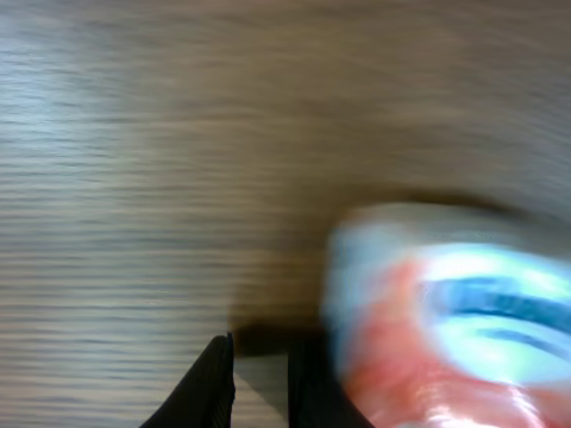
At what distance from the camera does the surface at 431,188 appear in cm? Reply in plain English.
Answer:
9.0 centimetres or so.
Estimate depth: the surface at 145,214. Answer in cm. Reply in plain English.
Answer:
It's 9.4 centimetres away.
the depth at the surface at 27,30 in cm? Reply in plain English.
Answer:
Approximately 8.4 centimetres.
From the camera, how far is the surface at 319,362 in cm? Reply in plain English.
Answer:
The camera is 7.8 centimetres from the surface at 319,362.
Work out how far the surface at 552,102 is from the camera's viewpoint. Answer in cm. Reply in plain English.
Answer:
I'd say 8.4 centimetres.
